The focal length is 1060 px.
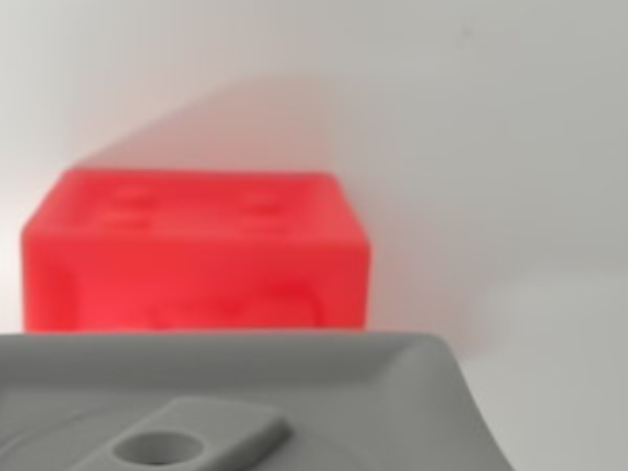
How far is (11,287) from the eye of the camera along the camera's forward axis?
21.2 cm

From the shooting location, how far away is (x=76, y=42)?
20.3cm

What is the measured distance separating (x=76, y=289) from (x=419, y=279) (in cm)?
8.2

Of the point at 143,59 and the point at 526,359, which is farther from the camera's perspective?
the point at 526,359

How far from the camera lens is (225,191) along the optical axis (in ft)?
0.637

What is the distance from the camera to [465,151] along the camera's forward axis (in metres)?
0.215

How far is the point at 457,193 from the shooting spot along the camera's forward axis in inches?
8.53

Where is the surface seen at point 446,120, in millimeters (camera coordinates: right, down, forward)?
(26, -22, 213)

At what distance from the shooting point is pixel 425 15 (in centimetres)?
20.9

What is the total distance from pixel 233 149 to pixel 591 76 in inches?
2.76

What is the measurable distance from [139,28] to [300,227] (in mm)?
59

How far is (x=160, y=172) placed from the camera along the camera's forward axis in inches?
8.18

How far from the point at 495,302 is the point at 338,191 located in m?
0.046

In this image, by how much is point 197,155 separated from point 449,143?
0.049m

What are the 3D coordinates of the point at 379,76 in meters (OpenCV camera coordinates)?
(0.012, -0.031, 0.210)

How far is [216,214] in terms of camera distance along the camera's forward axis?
0.584ft

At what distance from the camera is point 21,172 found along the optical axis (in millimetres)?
207

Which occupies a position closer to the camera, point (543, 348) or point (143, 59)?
point (143, 59)

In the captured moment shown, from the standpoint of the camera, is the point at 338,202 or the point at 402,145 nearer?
the point at 338,202

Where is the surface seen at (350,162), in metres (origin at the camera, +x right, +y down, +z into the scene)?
(0.007, -0.014, 0.213)

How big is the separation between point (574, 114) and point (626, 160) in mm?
14
